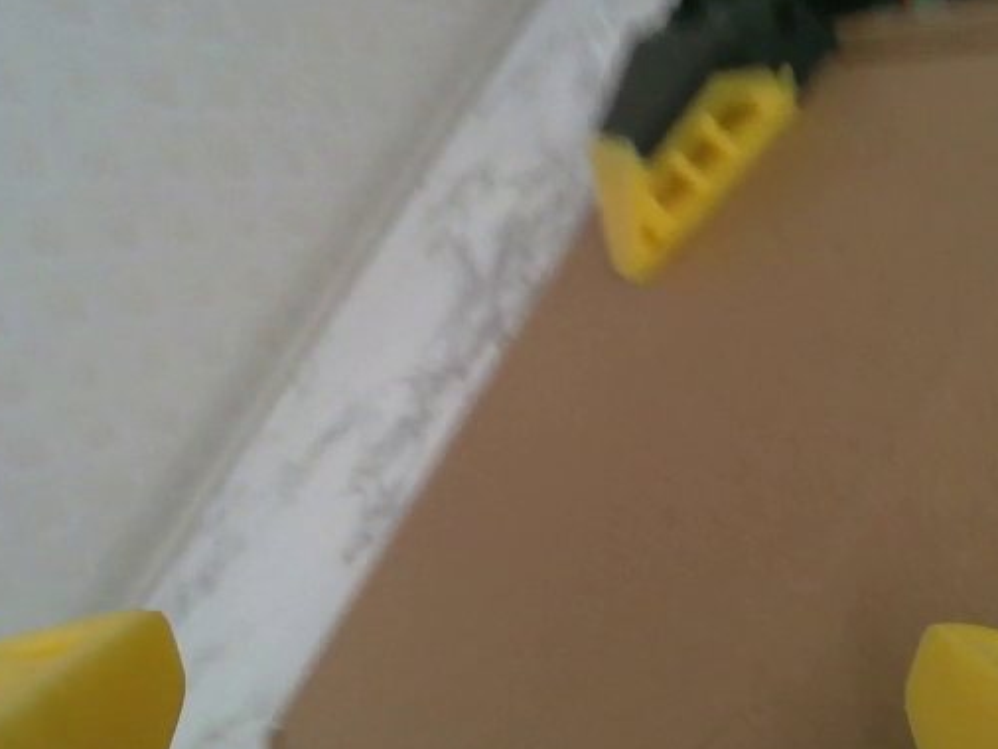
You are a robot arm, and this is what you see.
- Tell me whether the cardboard at (x=876, y=420) is left or right of the end effector.
Options: right | left
- right
